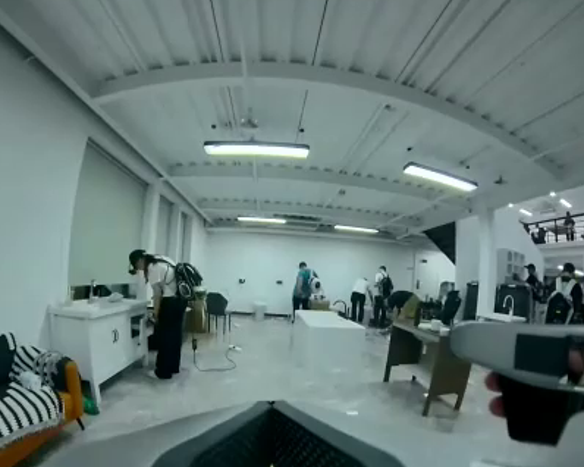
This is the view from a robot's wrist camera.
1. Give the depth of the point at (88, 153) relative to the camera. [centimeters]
About 188.0 centimeters from the camera.
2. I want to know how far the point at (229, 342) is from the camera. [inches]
It's about 126.5 inches away.
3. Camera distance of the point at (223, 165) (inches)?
Approximately 135.1 inches.
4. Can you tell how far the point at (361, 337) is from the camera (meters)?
The depth is 2.517 meters.
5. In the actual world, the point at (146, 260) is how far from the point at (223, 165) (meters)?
Roughly 2.074 meters in a straight line.
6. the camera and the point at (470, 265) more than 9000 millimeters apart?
No.
